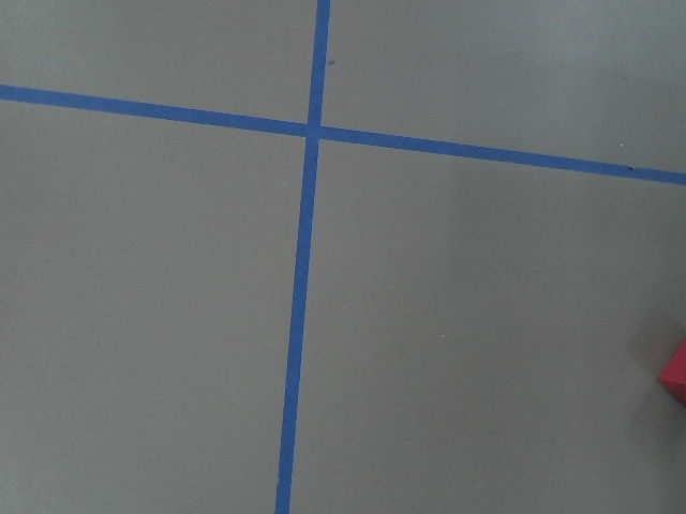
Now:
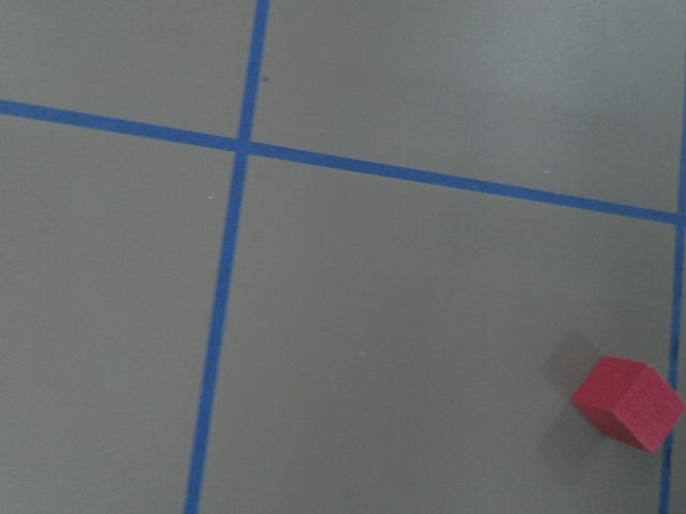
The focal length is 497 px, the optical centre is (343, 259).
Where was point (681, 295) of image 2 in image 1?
out of view
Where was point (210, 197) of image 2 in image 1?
[284, 184]
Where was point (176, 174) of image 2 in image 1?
[249, 161]
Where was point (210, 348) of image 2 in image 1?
[291, 336]
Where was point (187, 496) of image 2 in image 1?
[274, 485]
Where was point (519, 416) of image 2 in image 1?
[604, 397]
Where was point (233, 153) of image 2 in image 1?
[304, 138]
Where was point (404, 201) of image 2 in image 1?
[477, 180]
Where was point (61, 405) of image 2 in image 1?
[148, 396]
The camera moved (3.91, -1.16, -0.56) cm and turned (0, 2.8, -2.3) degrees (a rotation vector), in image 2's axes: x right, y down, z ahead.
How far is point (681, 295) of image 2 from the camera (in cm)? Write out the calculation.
Same point in image 1: out of view, so can't triangulate
Depth by eye ≈ 45.4 cm
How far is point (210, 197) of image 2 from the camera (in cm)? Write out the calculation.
Same point in image 1: (284, 184)
Lens distortion: small
With the camera's turn undone = (284, 184) rotated by (0, -2.8, 2.3) degrees = (262, 181)
Parallax in x = 262 − 210 = 52 px
Pixels from centre = 262 − 343 = -81 px
Depth = (focal length × move right − pixels from centre × move ahead) ÷ parallax = (497 × 3.91 − (-81) × (-0.56)) ÷ 52 = (1943.27 − 45.36) ÷ 52 = 1897.91 ÷ 52 = 36.5 cm
